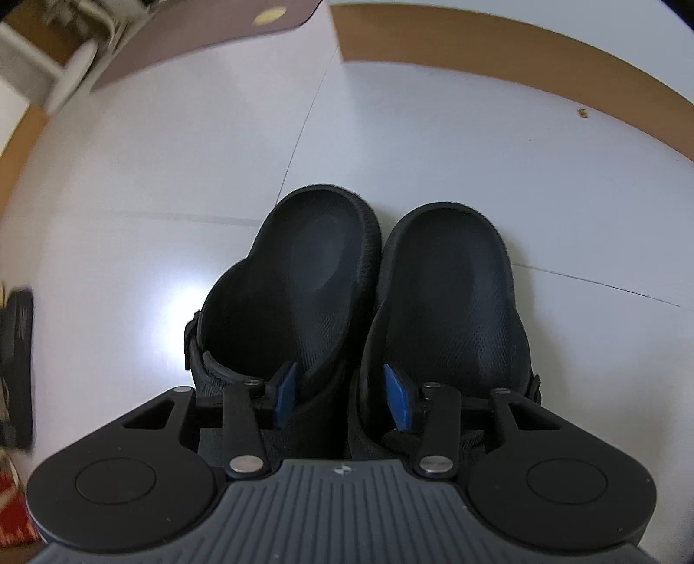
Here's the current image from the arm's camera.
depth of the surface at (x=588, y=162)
approximately 23.4 cm
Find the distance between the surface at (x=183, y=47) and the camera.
approximately 39.3 cm
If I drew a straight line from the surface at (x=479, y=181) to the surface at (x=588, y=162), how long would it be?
approximately 13.4 cm
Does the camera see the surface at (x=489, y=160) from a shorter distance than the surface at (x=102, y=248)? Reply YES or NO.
YES
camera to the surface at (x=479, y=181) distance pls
approximately 24.9 cm
